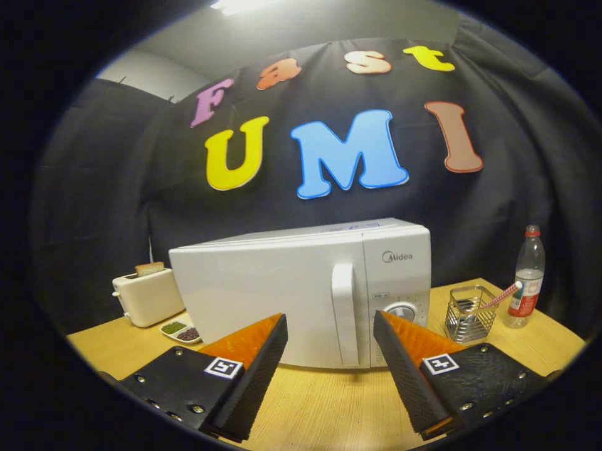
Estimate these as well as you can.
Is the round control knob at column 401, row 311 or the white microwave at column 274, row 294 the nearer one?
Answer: The round control knob.
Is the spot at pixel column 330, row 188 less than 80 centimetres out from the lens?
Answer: Yes.
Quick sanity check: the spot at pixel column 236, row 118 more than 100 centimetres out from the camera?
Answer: No.
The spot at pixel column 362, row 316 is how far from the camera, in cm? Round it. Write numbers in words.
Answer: Twenty centimetres.
